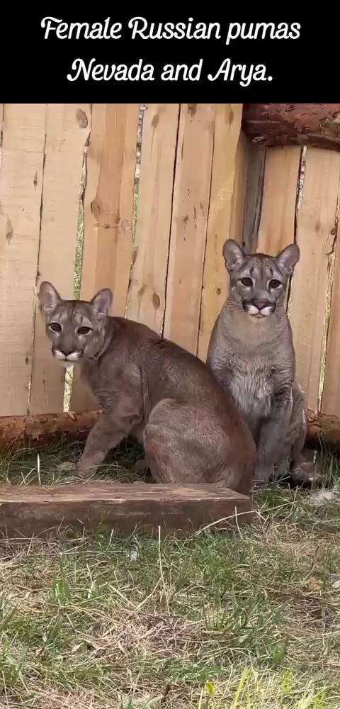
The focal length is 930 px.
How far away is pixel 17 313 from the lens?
258 inches

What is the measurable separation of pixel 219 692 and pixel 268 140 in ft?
14.9

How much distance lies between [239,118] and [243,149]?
9.3 inches

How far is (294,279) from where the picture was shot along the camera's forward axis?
274 inches

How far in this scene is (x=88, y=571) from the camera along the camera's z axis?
4.36 metres

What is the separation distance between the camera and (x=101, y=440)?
6367mm

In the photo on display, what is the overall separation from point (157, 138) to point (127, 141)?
231 millimetres

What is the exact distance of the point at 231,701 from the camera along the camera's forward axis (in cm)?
338

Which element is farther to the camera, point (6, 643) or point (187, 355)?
point (187, 355)

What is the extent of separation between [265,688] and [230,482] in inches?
82.2

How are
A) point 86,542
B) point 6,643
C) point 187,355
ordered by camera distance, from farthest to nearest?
point 187,355
point 86,542
point 6,643

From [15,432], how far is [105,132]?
2226 mm

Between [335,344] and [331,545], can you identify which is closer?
[331,545]

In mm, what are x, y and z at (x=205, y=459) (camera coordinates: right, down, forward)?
(209, 627, 5543)

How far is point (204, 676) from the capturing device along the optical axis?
3.49m

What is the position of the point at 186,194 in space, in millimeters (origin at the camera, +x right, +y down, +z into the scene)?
(123, -1183, 6887)

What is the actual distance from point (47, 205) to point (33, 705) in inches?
158

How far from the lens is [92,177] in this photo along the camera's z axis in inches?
263

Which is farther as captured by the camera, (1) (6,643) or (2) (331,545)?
(2) (331,545)

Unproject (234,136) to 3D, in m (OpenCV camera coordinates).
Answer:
(0.48, -1.61, 6.86)

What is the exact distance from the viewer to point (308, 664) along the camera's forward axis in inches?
146

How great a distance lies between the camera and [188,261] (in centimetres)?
693

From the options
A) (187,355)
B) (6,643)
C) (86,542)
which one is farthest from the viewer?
(187,355)
